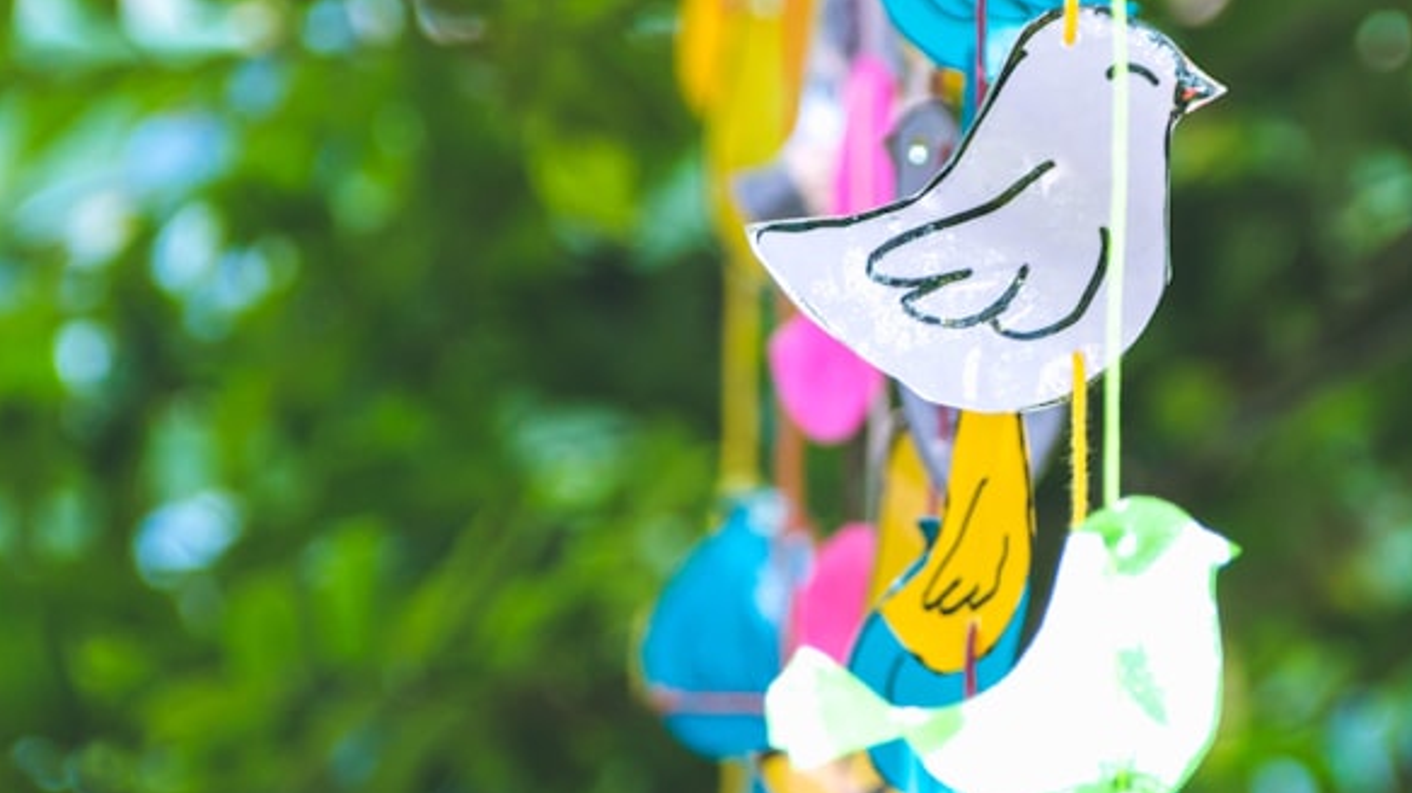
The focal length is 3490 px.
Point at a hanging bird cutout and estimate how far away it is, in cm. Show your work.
Position in the image: (1011, 230)
Endpoints: (861, 356), (1190, 66)
Size in the image = √((1190 - 861)² + (356 - 66)²) = 439 px
Real size ≈ 7.0 cm
Distance from the camera = focal length × real size / size in the image = 3490 × 7.0 / 439 = 55.6 cm
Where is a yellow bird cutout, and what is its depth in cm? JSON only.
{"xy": [736, 49], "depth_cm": 85.0}
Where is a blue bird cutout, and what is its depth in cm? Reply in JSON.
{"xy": [951, 690], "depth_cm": 60.6}
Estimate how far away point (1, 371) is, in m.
1.235
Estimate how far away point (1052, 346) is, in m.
0.561
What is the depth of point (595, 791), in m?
1.262
